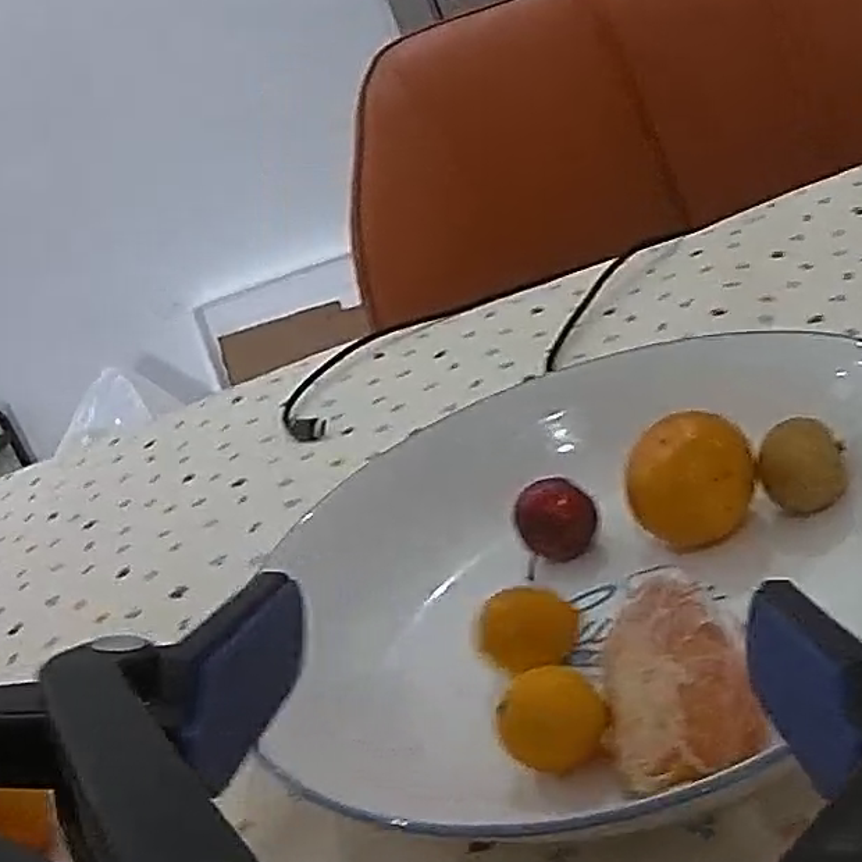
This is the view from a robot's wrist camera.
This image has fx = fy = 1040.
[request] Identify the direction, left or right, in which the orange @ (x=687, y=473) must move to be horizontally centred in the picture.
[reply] Left.
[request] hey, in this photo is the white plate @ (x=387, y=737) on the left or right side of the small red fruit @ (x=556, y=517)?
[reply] Left.
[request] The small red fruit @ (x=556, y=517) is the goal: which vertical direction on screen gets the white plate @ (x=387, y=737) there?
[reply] Up.
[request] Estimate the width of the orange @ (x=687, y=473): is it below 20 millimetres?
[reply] No.
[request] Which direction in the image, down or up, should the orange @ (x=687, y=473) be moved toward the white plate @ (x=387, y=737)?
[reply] Down.
